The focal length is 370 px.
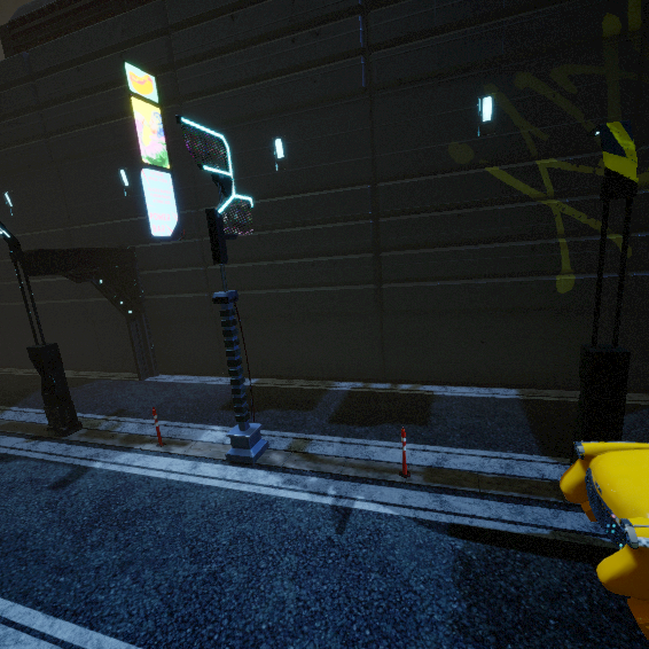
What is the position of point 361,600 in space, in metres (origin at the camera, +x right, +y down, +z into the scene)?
(0.47, 3.44, 4.47)

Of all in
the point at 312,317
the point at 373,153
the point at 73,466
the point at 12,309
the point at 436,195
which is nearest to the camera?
the point at 73,466

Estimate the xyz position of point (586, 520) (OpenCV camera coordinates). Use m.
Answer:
(3.94, 2.95, 5.45)

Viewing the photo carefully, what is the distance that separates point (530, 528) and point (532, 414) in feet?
13.2

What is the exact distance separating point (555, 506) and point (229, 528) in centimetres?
526

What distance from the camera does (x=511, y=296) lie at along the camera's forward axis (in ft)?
32.2

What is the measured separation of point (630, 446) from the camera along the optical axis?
4.39 meters

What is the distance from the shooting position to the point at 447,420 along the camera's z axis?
29.0 feet

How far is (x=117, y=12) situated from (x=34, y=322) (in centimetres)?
1257

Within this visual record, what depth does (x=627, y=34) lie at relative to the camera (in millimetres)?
8208

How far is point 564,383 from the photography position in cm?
1005

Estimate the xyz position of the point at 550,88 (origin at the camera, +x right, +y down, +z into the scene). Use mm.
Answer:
(5337, -5533, 8823)

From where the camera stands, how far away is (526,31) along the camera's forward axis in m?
8.58

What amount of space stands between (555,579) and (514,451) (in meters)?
3.03

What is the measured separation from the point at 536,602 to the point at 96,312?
636 inches

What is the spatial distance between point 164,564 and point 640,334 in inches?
453

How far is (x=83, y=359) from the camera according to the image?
15.9 meters

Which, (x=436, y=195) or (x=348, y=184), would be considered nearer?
(x=436, y=195)

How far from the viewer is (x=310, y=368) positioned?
12467 mm

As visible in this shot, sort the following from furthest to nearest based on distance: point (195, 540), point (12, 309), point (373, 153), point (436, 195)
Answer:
point (12, 309) > point (373, 153) > point (436, 195) > point (195, 540)

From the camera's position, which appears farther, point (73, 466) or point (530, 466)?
point (73, 466)

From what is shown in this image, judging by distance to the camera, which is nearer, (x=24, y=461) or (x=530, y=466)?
(x=530, y=466)

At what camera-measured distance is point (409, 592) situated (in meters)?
4.52
